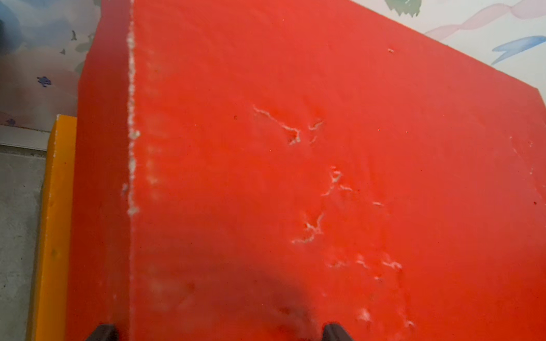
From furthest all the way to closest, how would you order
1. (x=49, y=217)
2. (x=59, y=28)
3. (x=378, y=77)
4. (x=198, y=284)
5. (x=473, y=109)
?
(x=59, y=28), (x=473, y=109), (x=49, y=217), (x=378, y=77), (x=198, y=284)

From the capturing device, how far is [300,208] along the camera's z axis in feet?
0.361

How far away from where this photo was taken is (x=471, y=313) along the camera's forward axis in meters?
0.151

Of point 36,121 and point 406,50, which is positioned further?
point 36,121

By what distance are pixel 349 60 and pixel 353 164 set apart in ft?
0.157

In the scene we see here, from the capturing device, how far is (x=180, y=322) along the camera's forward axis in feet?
0.252

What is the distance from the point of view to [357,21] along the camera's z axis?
17.1cm

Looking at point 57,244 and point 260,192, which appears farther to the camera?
point 57,244

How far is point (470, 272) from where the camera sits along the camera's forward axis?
161 millimetres

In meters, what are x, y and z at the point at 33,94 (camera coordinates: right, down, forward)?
(-0.219, -0.065, 0.286)

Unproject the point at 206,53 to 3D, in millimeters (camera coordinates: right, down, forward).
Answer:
(-21, -35, 106)

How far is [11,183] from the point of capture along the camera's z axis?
279 mm

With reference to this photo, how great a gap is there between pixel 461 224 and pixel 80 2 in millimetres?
267

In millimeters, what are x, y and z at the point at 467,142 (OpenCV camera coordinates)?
(100, -15, 200)

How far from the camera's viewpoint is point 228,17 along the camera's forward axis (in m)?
0.117

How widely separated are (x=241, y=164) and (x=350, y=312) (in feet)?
0.170

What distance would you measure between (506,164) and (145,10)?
21.5 centimetres

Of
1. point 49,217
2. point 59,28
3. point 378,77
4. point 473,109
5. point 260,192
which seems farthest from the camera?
point 59,28

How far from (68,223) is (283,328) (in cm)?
15.8

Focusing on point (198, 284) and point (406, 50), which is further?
point (406, 50)

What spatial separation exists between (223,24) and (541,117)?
0.264 metres

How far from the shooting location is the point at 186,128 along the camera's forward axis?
0.092 metres

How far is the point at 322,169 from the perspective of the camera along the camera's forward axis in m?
0.123
